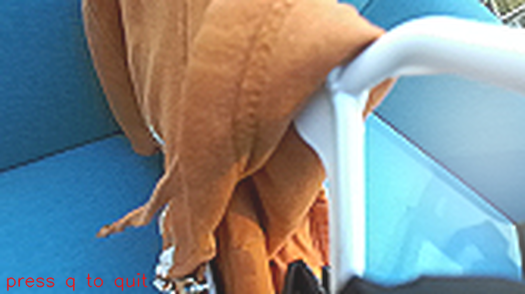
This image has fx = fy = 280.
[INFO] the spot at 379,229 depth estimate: 0.635 meters
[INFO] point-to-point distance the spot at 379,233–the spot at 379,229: 0.007 meters
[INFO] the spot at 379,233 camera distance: 0.632 meters
